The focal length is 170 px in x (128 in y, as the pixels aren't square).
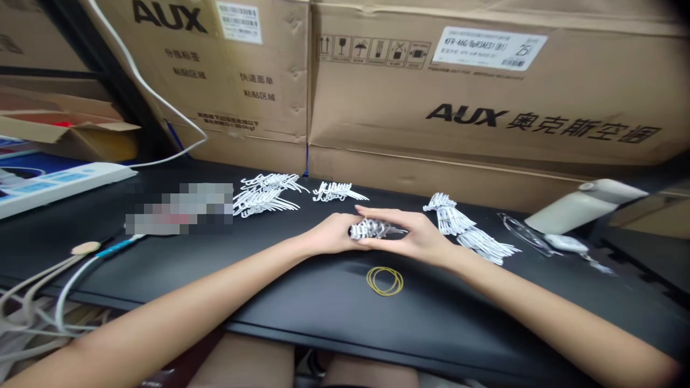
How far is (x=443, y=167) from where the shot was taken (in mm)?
415

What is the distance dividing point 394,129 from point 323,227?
0.302 meters

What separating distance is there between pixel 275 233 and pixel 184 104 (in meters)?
0.438

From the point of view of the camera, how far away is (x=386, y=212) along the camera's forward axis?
0.761ft

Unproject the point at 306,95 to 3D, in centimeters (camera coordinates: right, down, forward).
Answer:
(-7.5, -26.1, 33.6)

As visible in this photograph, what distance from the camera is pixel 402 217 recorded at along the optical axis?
0.216 metres

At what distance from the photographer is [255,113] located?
0.375 meters

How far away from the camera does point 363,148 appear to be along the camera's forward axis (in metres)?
0.409

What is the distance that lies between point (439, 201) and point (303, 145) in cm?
37.3

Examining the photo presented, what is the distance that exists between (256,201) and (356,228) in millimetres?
202

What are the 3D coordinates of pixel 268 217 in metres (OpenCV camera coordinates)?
(-0.149, 0.060, 0.333)

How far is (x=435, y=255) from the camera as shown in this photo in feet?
0.666

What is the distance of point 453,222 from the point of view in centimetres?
33.7

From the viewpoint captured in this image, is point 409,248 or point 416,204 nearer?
point 409,248

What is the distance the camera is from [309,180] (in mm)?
543

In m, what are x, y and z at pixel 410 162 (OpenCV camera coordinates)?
(0.163, -0.106, 0.420)

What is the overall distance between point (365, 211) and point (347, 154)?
242 millimetres

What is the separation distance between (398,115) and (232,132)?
394mm

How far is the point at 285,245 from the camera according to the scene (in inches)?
8.70
